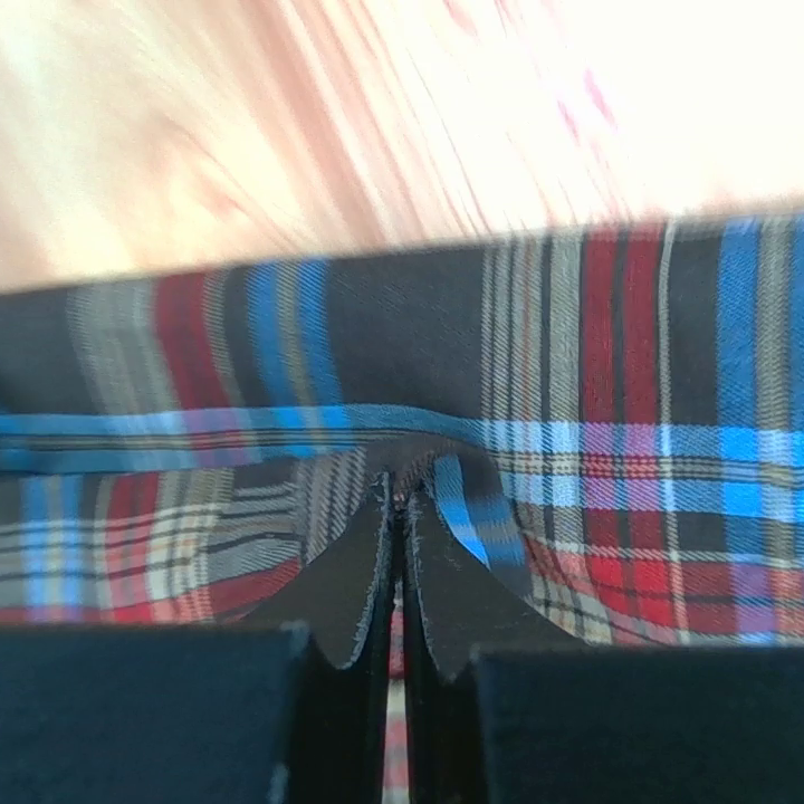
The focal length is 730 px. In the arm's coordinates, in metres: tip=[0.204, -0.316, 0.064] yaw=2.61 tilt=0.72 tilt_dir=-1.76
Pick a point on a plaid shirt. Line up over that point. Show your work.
Plaid shirt: at (690, 394)
Where the gripper would land: (445, 455)
Error right in the picture ≈ 0.056 m
Error up in the picture ≈ 0.020 m
Picture right, in the arm's axes = (cos(yaw), sin(yaw)) = (cos(2.61), sin(2.61)) = (-0.862, 0.507)
Picture up, in the arm's axes = (-sin(yaw), cos(yaw)) = (-0.507, -0.862)
Move = error right * picture right + error up * picture up = 0.056 * (-0.862, 0.507) + 0.020 * (-0.507, -0.862) = (-0.058, 0.011) m
New position = tip + move = (0.204, -0.316) + (-0.058, 0.011) = (0.146, -0.305) m
Length of the move = sqrt((-0.058)^2 + 0.011^2) = 0.059 m
Lined up before moving (within 0.02 m)? 0.059 >= 0.02, so no
